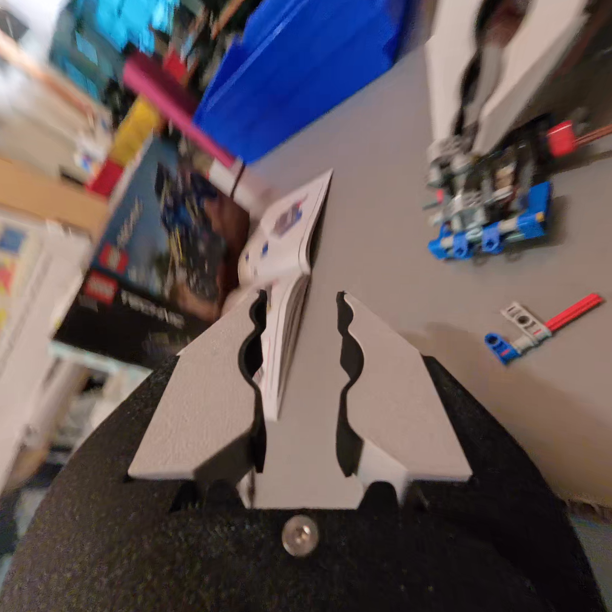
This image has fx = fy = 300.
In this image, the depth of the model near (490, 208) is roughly 6.4 inches.
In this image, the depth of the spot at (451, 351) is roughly 6.7 inches.
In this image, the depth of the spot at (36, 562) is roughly 1.8 inches.
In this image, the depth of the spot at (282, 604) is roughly 1.6 inches.
